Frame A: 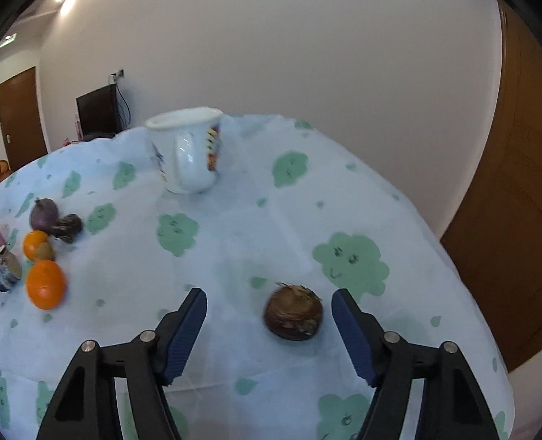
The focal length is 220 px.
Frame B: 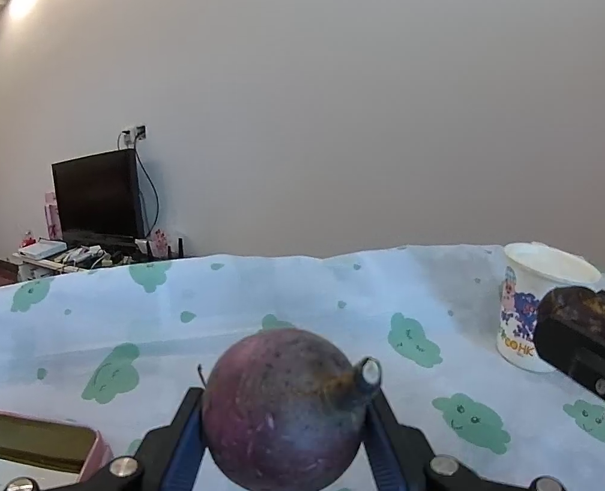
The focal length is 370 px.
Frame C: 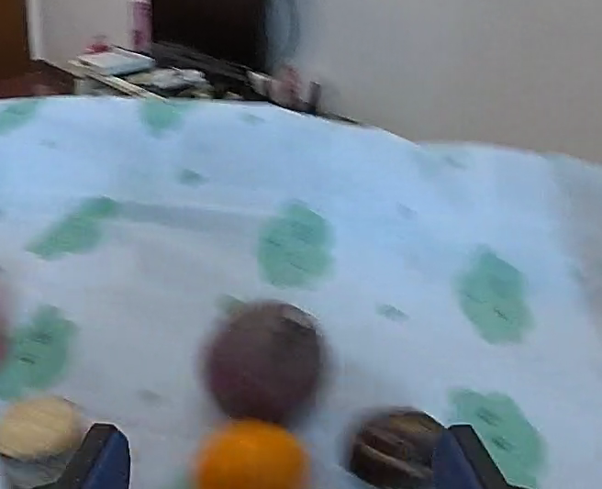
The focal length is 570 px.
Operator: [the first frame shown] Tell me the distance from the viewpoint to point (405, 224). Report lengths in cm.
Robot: approx. 15.7 centimeters
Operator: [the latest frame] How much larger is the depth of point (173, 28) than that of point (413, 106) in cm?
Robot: approx. 55.3 centimeters
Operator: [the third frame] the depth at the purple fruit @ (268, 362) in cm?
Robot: approx. 20.2 centimeters
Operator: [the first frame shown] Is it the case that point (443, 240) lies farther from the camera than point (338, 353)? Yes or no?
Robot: yes
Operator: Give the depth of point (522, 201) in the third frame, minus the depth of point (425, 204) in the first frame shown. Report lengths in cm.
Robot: -70.9 centimeters
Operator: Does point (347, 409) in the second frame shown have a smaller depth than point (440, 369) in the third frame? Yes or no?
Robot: yes
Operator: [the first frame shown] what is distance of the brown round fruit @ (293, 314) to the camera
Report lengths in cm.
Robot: approx. 12.7 centimeters
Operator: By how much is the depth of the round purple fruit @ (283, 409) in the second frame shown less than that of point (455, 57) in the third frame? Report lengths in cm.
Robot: 125.4 centimeters
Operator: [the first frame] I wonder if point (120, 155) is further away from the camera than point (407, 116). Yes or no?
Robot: no
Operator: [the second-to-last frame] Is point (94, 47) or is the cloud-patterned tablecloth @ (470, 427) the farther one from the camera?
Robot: point (94, 47)
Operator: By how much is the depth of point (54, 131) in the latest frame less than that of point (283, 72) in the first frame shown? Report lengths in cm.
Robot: 55.2 centimeters
